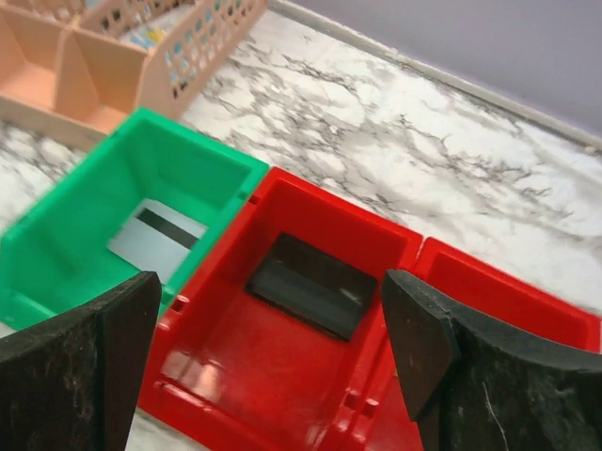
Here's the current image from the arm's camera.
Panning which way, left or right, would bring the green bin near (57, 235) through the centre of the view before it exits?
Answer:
Left
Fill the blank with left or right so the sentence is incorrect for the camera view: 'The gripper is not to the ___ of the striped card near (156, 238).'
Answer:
Right
